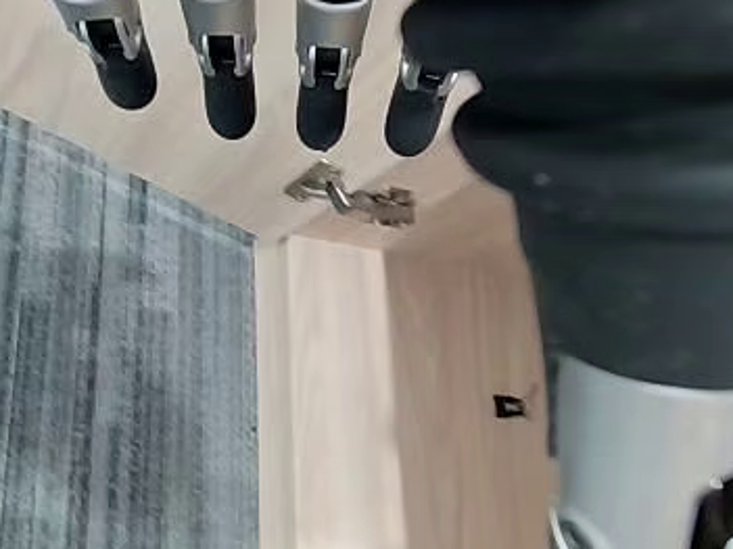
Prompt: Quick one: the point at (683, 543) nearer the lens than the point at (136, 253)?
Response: yes

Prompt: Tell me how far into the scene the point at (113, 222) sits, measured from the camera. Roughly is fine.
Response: about 0.53 m

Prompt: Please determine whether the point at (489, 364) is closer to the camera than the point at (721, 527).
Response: no

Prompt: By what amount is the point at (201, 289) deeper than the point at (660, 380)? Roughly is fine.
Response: about 0.50 m

